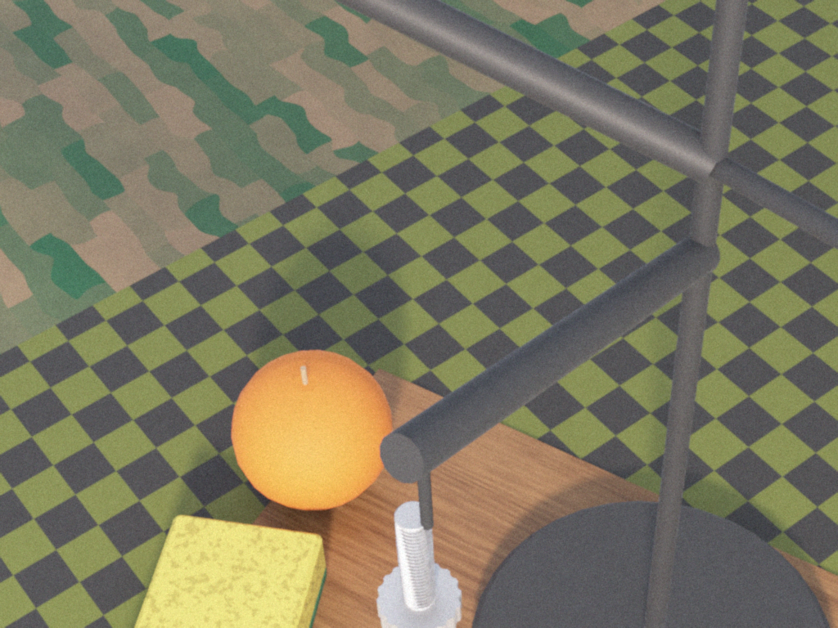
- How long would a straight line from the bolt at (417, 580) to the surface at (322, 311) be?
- roughly 16.5 inches
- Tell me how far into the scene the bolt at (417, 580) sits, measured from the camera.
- roughly 17.4 inches
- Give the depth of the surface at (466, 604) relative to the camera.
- roughly 28.6 inches
